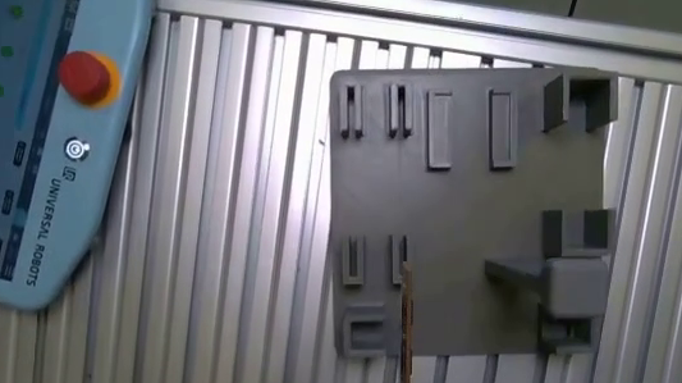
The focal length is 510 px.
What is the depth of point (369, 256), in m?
0.386
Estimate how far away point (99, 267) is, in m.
0.394
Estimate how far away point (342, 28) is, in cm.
37.9
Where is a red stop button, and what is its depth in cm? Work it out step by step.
Location: (85, 76)
Edges: (68, 93), (100, 61)
Size in pixels = sqrt((100 - 68)^2 + (93 - 61)^2) = 45 px
Actual size ≈ 2.9 cm
Distance from the camera = focal length * actual size / size in pixels = 510 * 2.9 / 45 = 32.9 cm
